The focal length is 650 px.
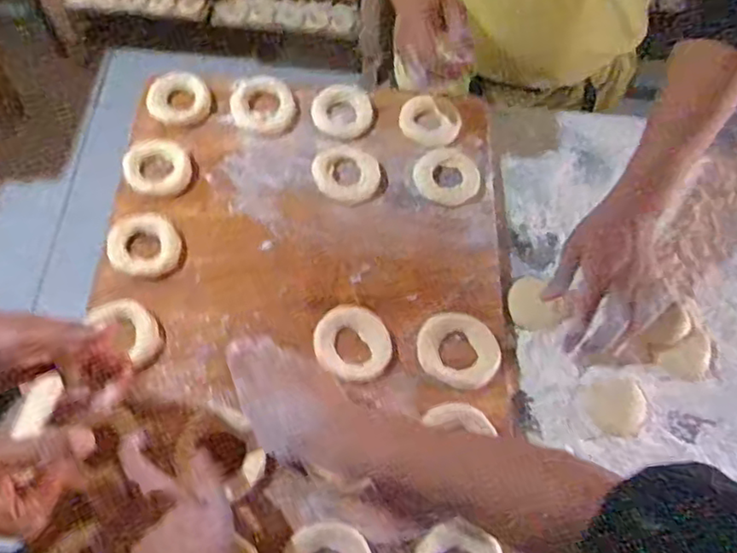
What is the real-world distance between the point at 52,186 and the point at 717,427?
1836mm

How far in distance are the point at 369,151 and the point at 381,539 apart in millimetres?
421

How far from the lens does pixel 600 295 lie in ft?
2.160

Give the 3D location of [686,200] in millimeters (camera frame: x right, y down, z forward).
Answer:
(389, -93, 792)

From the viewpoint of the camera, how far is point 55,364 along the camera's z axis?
1.629ft

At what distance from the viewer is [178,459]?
588 mm

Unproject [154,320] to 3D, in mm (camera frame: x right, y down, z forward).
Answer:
(-213, 44, 646)

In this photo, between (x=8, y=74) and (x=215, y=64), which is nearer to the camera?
(x=8, y=74)

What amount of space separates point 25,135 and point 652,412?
70.94 inches

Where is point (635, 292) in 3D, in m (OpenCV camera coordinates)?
(0.268, 0.016, 0.649)

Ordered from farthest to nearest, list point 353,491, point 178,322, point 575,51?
point 575,51 > point 178,322 > point 353,491

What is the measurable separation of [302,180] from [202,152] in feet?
0.413

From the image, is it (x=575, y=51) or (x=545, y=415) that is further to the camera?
(x=575, y=51)

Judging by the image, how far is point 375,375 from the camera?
2.100 feet

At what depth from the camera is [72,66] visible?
1.885m

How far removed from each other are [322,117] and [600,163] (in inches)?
13.89

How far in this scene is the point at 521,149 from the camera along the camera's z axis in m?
0.816

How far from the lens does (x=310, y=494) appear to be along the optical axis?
58.0cm

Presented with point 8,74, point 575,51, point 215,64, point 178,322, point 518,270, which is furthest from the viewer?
point 215,64

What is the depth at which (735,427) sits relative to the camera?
0.675 m

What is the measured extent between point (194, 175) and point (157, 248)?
10.7cm

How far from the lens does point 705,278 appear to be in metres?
0.753

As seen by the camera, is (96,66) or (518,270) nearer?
(518,270)
